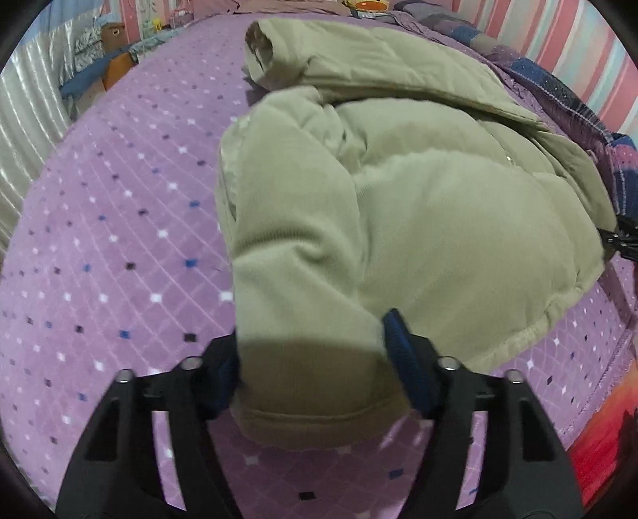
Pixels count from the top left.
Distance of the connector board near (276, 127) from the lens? I can't tell, because I don't see any connector board.
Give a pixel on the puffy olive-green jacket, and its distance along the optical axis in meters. (438, 208), 0.135 metres
